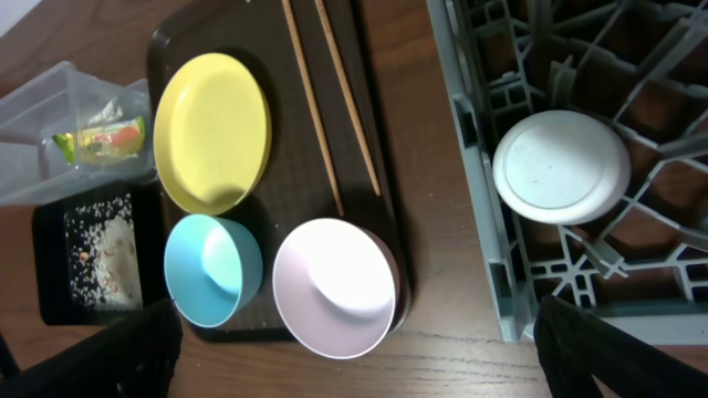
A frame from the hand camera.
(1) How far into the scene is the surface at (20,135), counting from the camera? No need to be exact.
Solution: ~58 cm.
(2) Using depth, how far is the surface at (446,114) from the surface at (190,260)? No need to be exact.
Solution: ~33 cm.
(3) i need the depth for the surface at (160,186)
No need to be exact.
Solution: ~47 cm.
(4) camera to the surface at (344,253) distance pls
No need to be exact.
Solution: ~34 cm.
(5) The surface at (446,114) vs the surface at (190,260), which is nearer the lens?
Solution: The surface at (446,114).
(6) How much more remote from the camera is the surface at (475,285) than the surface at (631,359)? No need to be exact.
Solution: ~23 cm.
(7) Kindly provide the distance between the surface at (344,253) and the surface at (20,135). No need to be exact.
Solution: ~60 cm.
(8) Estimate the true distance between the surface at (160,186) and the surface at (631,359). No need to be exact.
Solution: ~51 cm.
